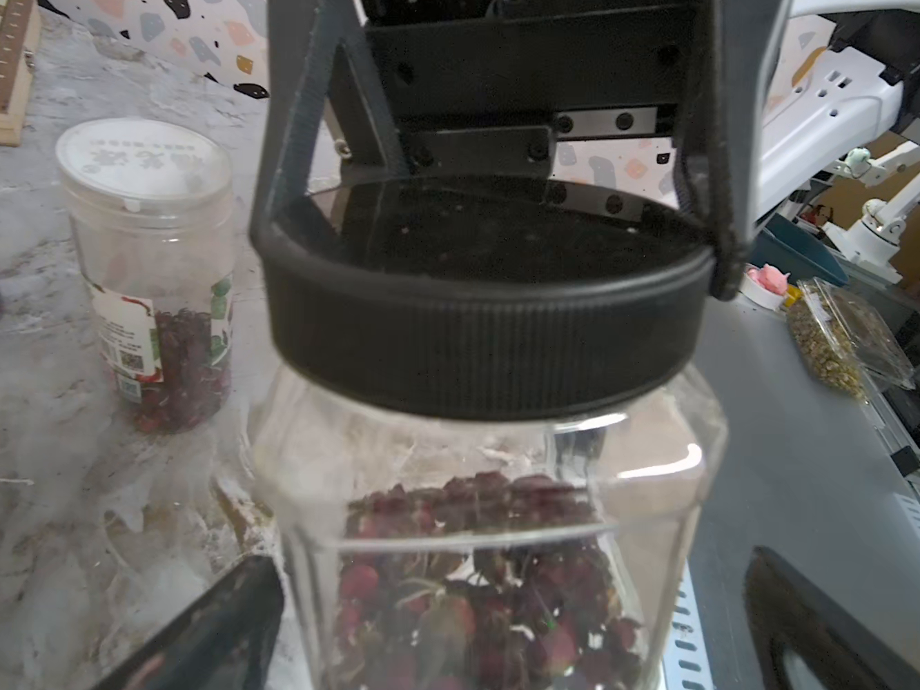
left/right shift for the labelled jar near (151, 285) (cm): left by 17
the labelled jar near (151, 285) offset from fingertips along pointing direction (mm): 141
